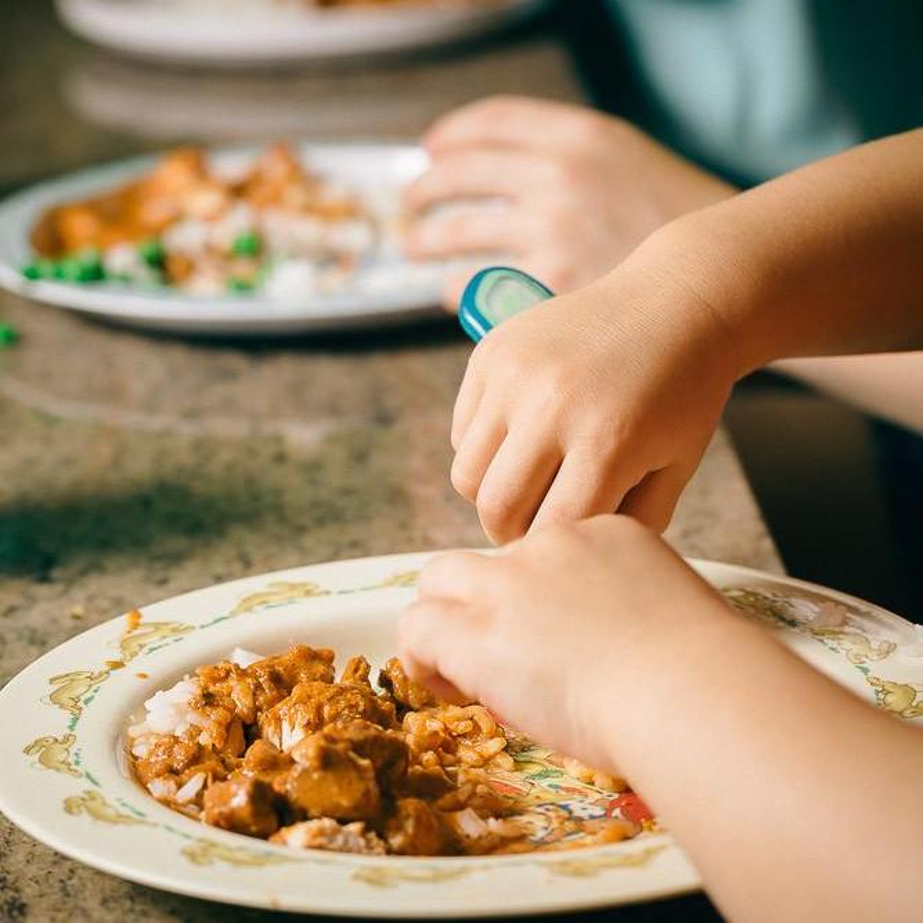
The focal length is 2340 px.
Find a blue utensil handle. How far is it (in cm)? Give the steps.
Location: (497, 299)
Edges: (458, 318), (537, 280)
Apparent size = sqrt((537 - 458)^2 + (318 - 280)^2) = 88 px
Real size: about 2.0 cm
Depth = focal length * real size / apparent size = 2340 * 2.0 / 88 = 53.2 cm
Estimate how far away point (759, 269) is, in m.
0.530
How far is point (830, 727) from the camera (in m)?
0.415
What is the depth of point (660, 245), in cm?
53.2
